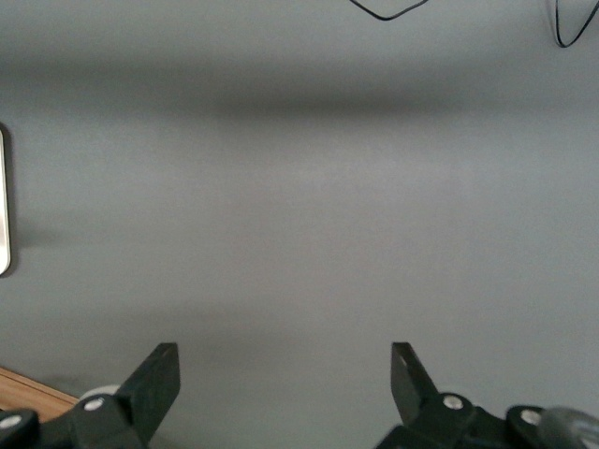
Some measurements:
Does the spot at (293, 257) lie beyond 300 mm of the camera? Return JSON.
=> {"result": true}
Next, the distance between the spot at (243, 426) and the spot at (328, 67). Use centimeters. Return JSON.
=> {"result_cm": 60.4}
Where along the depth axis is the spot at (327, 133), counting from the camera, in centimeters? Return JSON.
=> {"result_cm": 57.4}
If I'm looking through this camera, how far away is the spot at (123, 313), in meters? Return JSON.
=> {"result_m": 0.602}
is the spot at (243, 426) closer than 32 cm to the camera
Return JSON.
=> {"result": false}
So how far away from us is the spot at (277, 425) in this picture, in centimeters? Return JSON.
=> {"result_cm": 64.1}
